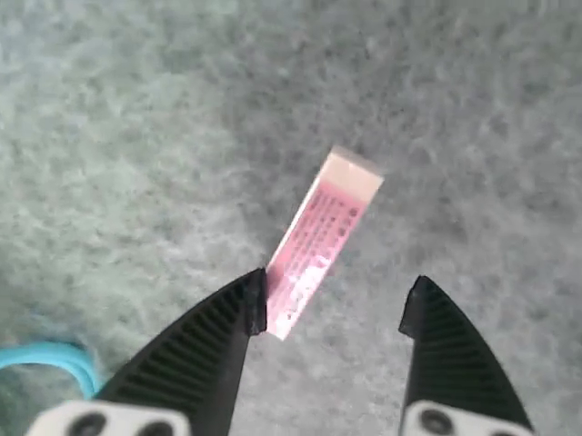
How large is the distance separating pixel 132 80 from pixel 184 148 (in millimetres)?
23

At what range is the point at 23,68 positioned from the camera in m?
0.118

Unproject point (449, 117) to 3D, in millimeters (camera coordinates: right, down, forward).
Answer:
(42, -28, 114)

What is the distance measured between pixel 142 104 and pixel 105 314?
0.250 feet

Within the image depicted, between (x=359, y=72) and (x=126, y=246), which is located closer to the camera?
(x=359, y=72)

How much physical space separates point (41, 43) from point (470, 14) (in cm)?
11.7

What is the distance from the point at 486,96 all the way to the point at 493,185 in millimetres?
26

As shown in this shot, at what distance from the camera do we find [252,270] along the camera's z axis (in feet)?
0.450

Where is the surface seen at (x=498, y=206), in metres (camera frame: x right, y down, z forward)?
(0.060, -0.004, 0.123)

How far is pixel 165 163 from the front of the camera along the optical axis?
126 millimetres

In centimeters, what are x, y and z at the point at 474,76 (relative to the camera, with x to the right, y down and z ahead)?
(4.7, -3.8, 11.0)

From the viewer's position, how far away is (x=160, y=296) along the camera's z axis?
0.142 meters

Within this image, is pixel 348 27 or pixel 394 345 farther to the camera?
pixel 394 345

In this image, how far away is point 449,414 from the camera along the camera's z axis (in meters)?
0.072

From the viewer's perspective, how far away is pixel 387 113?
115 millimetres

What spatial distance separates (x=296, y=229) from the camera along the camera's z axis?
5.00 inches

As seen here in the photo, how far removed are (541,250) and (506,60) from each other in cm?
5.8

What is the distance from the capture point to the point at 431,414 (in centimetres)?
7.3

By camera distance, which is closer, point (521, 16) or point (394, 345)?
point (521, 16)

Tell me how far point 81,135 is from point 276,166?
0.201ft

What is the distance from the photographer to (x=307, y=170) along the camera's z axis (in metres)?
0.125
